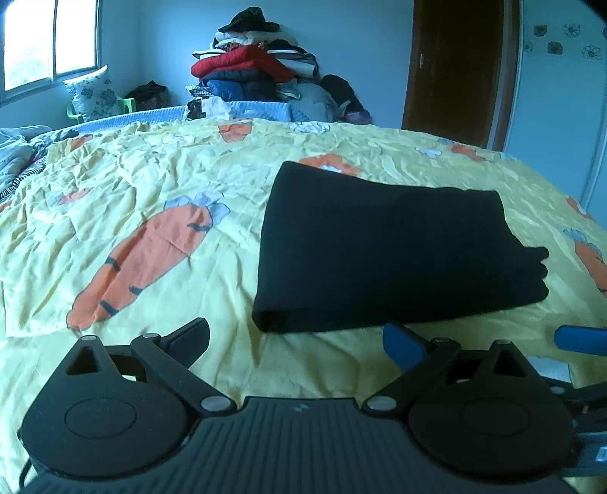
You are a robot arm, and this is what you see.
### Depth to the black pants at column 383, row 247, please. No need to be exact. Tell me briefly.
It's about 211 millimetres away.

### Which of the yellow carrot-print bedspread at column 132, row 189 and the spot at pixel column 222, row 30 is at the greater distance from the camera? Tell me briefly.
The spot at pixel column 222, row 30 is deeper.

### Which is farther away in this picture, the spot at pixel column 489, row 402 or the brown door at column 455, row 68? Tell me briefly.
I think the brown door at column 455, row 68.

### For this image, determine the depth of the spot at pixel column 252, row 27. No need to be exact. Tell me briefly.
Estimated at 1533 millimetres.

